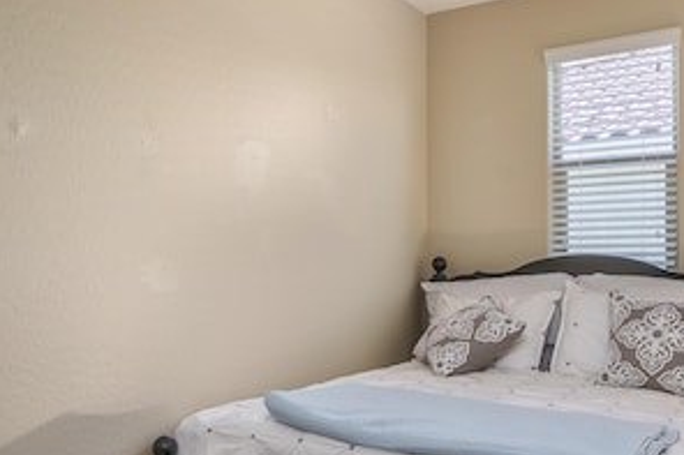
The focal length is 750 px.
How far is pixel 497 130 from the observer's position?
4.25m

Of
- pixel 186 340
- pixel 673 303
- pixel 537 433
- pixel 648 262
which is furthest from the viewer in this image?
pixel 648 262

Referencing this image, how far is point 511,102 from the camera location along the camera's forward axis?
4211 millimetres

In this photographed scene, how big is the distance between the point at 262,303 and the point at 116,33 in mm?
1222

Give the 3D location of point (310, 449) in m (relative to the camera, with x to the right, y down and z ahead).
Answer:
(-0.09, 0.63, 2.09)

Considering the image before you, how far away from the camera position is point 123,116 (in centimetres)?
242

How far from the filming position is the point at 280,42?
324cm

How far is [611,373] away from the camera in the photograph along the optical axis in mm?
3116

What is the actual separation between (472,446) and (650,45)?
266 cm

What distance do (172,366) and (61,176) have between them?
79 cm

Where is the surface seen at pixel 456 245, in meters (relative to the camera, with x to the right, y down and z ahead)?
(0.63, 0.11, 4.35)

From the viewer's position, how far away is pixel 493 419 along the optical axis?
2.21m

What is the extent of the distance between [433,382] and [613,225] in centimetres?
142

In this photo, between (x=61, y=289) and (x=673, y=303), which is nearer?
(x=61, y=289)

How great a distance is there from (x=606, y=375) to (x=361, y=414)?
52.5 inches

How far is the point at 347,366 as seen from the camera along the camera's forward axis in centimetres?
366

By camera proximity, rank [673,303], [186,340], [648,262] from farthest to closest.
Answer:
[648,262] > [673,303] > [186,340]

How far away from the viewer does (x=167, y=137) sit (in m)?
2.60

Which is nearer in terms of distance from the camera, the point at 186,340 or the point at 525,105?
the point at 186,340

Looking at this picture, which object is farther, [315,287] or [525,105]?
[525,105]

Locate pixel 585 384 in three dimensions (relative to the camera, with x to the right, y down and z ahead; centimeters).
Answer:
(97, 64, 314)

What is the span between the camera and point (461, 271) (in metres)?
4.33

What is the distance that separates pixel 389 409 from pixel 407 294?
1889mm
